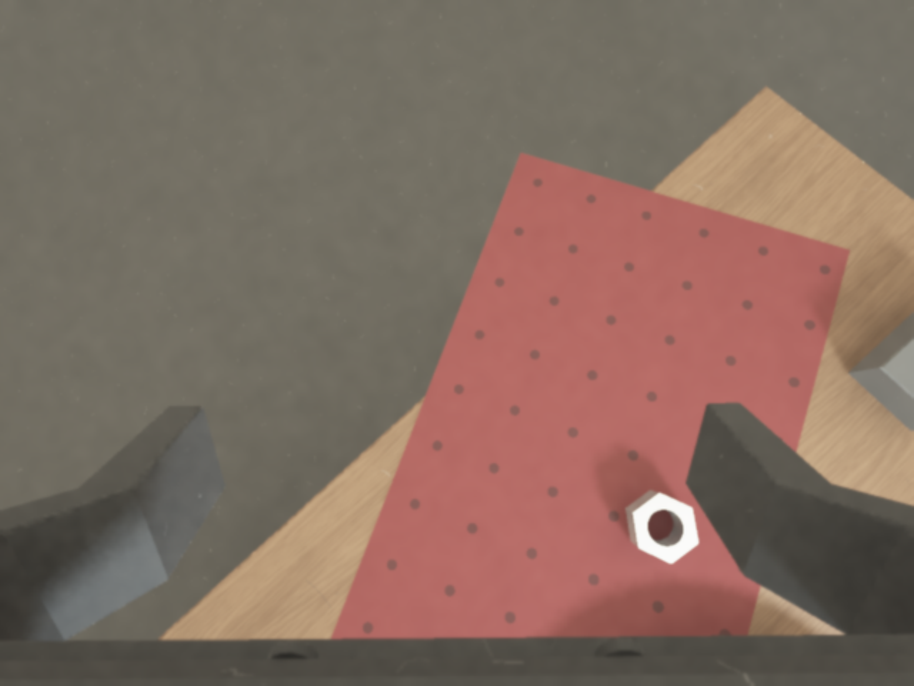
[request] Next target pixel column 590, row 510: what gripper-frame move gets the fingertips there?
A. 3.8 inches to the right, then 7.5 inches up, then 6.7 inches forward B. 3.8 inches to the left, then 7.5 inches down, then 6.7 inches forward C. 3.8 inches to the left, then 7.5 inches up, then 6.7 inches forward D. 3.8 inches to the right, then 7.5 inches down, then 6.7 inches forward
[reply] D. 3.8 inches to the right, then 7.5 inches down, then 6.7 inches forward
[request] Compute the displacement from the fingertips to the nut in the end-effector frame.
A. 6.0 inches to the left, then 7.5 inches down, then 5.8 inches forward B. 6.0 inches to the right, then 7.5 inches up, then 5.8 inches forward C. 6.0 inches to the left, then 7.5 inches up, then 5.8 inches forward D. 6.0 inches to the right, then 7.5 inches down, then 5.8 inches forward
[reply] D. 6.0 inches to the right, then 7.5 inches down, then 5.8 inches forward
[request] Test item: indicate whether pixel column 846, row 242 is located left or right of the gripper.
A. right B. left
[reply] A. right
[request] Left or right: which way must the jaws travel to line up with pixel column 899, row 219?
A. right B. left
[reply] A. right
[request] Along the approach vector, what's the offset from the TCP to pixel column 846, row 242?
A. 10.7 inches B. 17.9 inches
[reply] A. 10.7 inches
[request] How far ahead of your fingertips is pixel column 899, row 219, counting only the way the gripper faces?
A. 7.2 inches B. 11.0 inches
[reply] B. 11.0 inches
